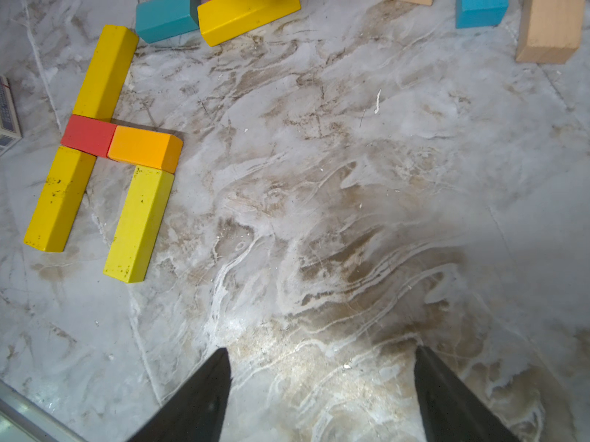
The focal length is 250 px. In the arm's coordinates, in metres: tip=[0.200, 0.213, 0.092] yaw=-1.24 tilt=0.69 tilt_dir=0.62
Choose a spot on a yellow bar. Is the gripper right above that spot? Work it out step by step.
Yellow bar: pixel (108, 68)
Where the gripper would land: (352, 321)
Error right in the image ≈ -0.226 m
Error up in the image ≈ 0.208 m
Image right, in the arm's axes = (cos(yaw), sin(yaw)) = (cos(-1.24), sin(-1.24)) = (0.325, -0.946)
Image up, in the arm's axes = (-sin(yaw), cos(yaw)) = (0.946, 0.325)
Move = error right · image right + error up · image up = -0.226 · (0.325, -0.946) + 0.208 · (0.946, 0.325) = (0.123, 0.281) m
Goal = tip + move = (0.200, 0.213) + (0.123, 0.281) = (0.323, 0.494) m
Length of the move = √(0.123² + 0.281²) = 0.307 m
Lined up (within 0.02 m)? 0.307 ≥ 0.02, so no
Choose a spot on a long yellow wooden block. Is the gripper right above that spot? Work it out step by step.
Long yellow wooden block: pixel (150, 186)
Where the gripper would land: (352, 321)
Error right in the image ≈ -0.164 m
Error up in the image ≈ 0.095 m
Image right, in the arm's axes = (cos(yaw), sin(yaw)) = (cos(-1.24), sin(-1.24)) = (0.325, -0.946)
Image up, in the arm's axes = (-sin(yaw), cos(yaw)) = (0.946, 0.325)
Move = error right · image right + error up · image up = -0.164 · (0.325, -0.946) + 0.095 · (0.946, 0.325) = (0.037, 0.186) m
Goal = tip + move = (0.200, 0.213) + (0.037, 0.186) = (0.237, 0.399) m
Length of the move = √(0.037² + 0.186²) = 0.190 m
Lined up (within 0.02 m)? 0.190 ≥ 0.02, so no
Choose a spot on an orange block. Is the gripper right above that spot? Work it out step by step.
Orange block: pixel (138, 146)
Where the gripper would land: (352, 321)
Error right in the image ≈ -0.179 m
Error up in the image ≈ 0.129 m
Image right, in the arm's axes = (cos(yaw), sin(yaw)) = (cos(-1.24), sin(-1.24)) = (0.325, -0.946)
Image up, in the arm's axes = (-sin(yaw), cos(yaw)) = (0.946, 0.325)
Move = error right · image right + error up · image up = -0.179 · (0.325, -0.946) + 0.129 · (0.946, 0.325) = (0.064, 0.211) m
Goal = tip + move = (0.200, 0.213) + (0.064, 0.211) = (0.264, 0.424) m
Length of the move = √(0.064² + 0.211²) = 0.220 m
Lined up (within 0.02 m)? 0.220 ≥ 0.02, so no
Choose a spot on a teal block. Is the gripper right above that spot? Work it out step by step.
Teal block: pixel (167, 19)
Where the gripper would land: (352, 321)
Error right in the image ≈ -0.163 m
Error up in the image ≈ 0.244 m
Image right, in the arm's axes = (cos(yaw), sin(yaw)) = (cos(-1.24), sin(-1.24)) = (0.325, -0.946)
Image up, in the arm's axes = (-sin(yaw), cos(yaw)) = (0.946, 0.325)
Move = error right · image right + error up · image up = -0.163 · (0.325, -0.946) + 0.244 · (0.946, 0.325) = (0.178, 0.233) m
Goal = tip + move = (0.200, 0.213) + (0.178, 0.233) = (0.378, 0.446) m
Length of the move = √(0.178² + 0.233²) = 0.293 m
Lined up (within 0.02 m)? 0.293 ≥ 0.02, so no
